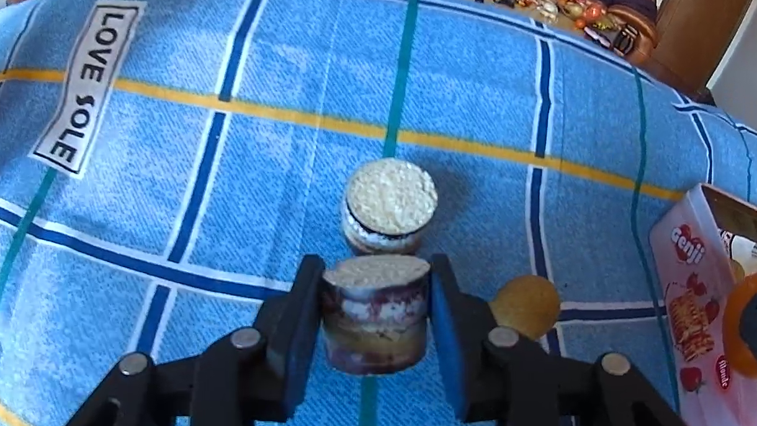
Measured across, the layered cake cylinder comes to 3.0 cm.
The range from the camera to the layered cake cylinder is 9.8 cm.
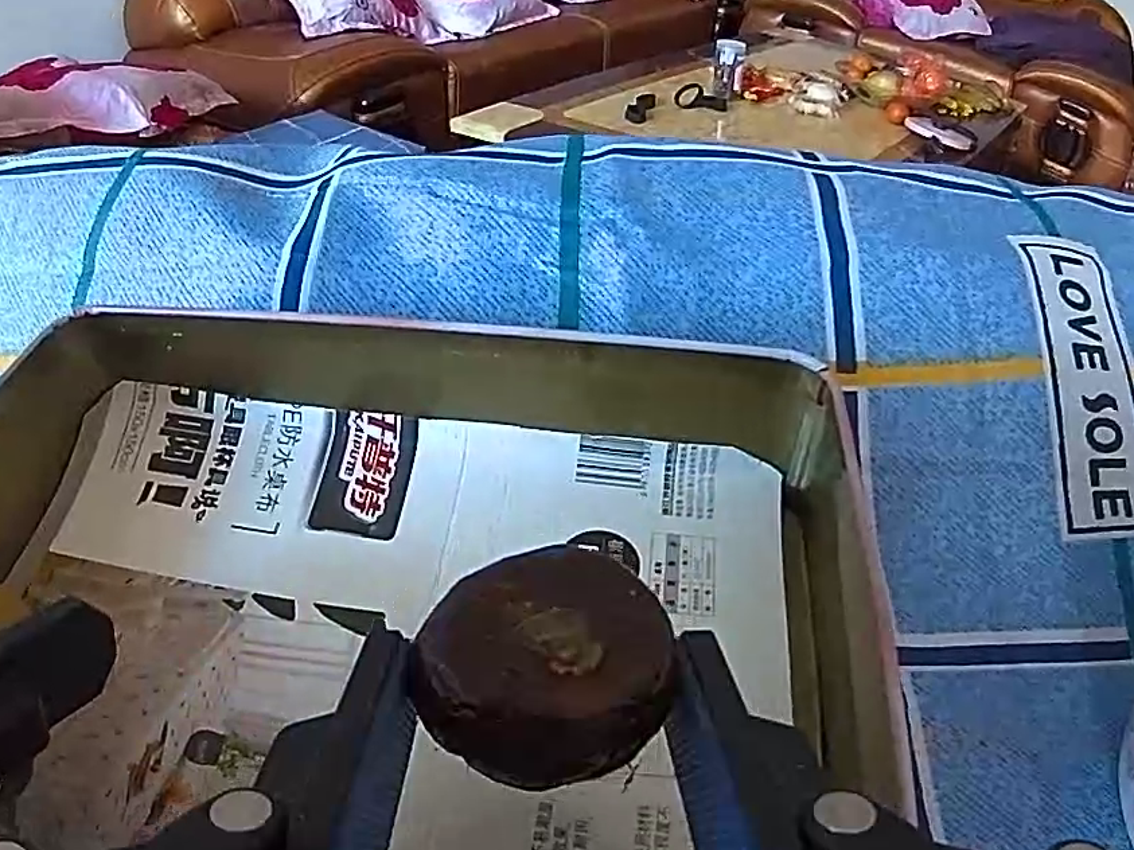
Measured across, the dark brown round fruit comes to 3.6 cm.
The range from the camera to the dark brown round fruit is 10.4 cm.
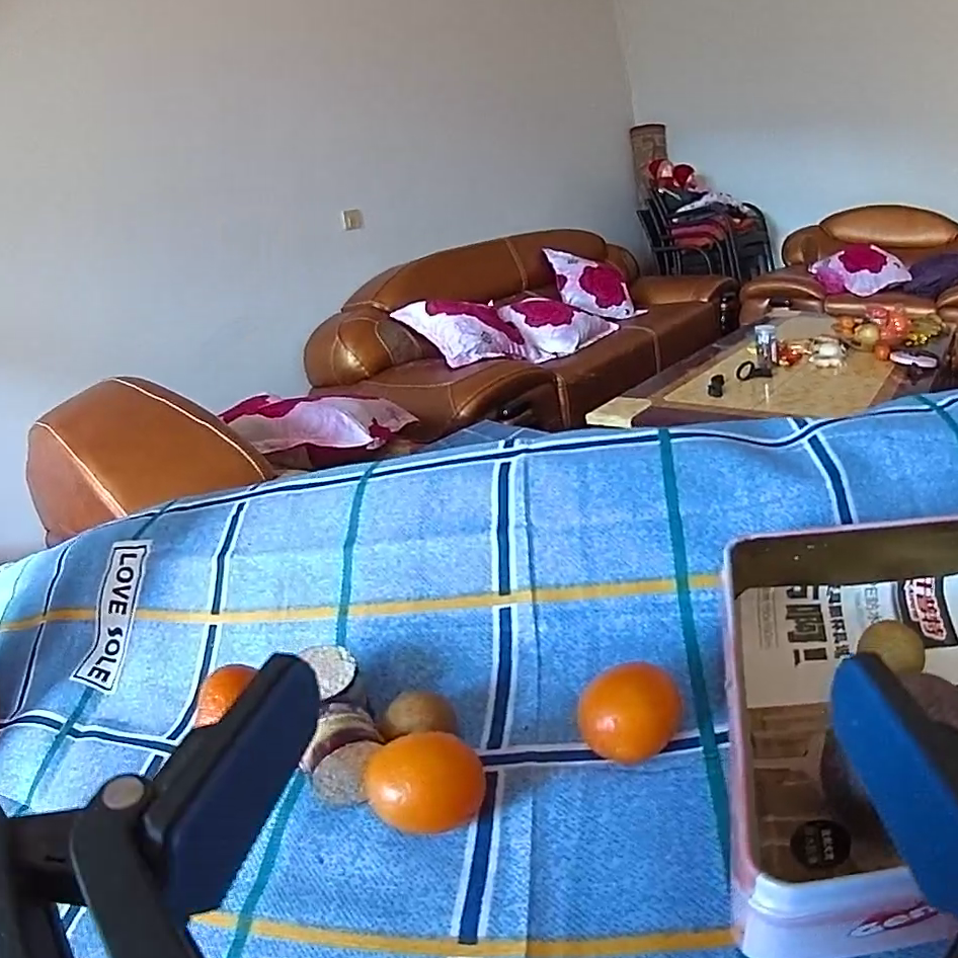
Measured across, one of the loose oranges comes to 3.6 cm.
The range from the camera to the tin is 10.8 cm.
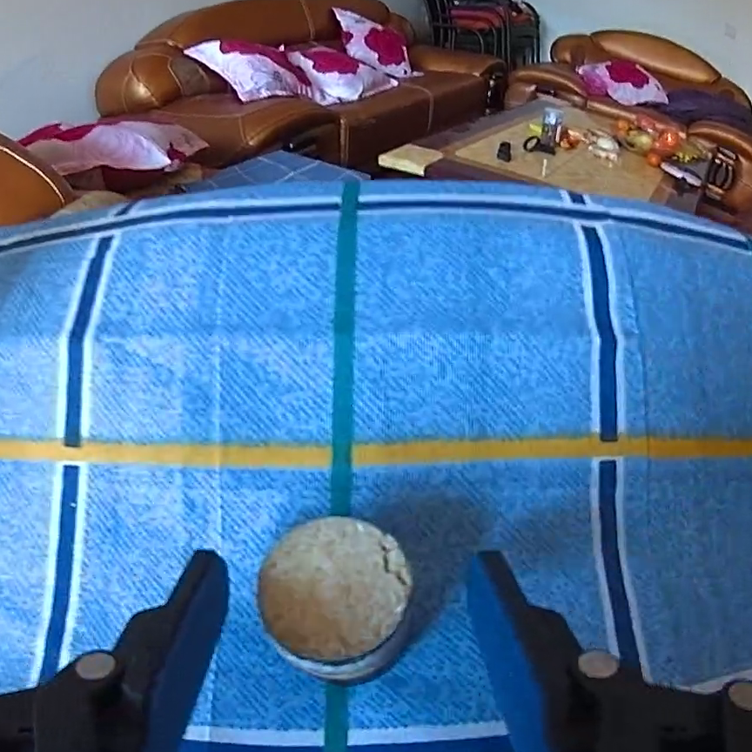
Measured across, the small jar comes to 3.2 cm.
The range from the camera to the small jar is 10.4 cm.
